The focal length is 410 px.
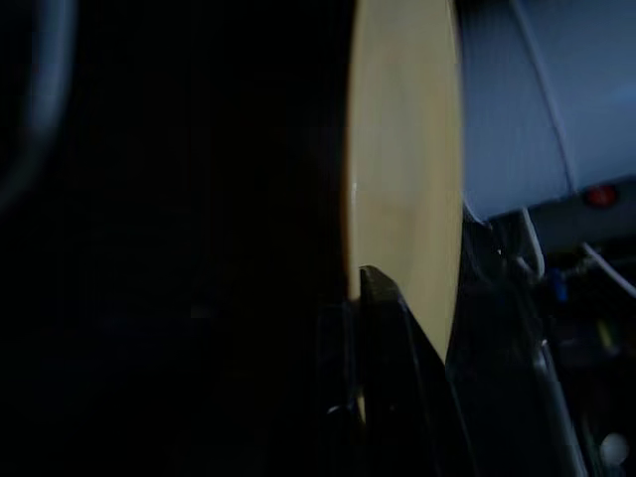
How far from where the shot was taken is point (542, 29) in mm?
310

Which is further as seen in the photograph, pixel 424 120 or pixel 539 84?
pixel 539 84

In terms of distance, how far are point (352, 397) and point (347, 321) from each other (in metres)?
0.02

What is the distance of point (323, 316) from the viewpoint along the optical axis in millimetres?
85

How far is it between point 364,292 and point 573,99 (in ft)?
1.00

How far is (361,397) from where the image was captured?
75 millimetres

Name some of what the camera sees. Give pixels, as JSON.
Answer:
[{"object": "plate", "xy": [402, 178]}]

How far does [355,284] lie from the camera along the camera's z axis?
0.307 feet

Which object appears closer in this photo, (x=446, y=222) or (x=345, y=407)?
(x=345, y=407)

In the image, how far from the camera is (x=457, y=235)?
0.26 meters

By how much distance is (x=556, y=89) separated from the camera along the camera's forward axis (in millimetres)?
308

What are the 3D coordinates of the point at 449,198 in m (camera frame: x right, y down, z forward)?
(0.080, -0.022, 0.251)

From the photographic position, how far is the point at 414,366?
7.2 cm

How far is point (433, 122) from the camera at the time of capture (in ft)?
0.73

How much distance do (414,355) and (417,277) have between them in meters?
0.14

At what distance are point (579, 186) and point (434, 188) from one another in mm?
193

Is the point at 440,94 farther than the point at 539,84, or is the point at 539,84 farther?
the point at 539,84

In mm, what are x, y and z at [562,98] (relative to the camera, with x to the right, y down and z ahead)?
(186, -103, 309)
